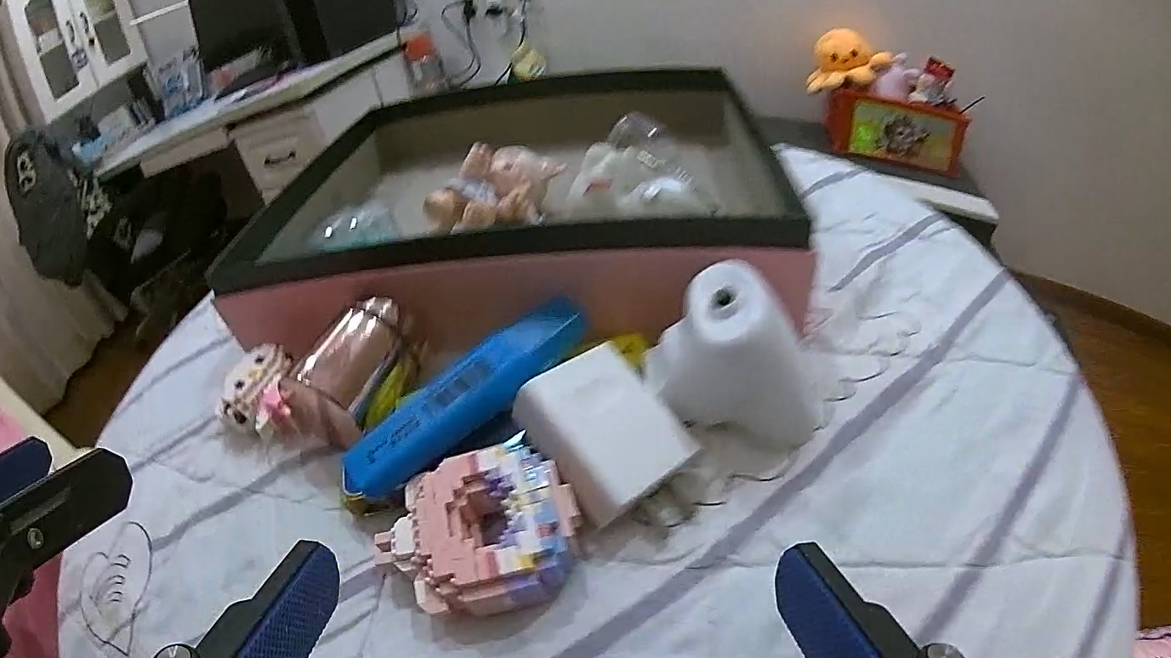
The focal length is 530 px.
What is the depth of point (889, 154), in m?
0.91
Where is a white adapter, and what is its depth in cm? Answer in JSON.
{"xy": [603, 433], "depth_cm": 16.0}
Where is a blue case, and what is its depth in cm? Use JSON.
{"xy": [463, 399], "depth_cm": 17.8}
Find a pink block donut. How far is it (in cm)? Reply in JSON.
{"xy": [488, 536], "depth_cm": 15.6}
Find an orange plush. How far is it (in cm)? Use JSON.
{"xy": [849, 59], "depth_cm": 82.2}
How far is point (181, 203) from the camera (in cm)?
145.3
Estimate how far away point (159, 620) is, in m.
0.16
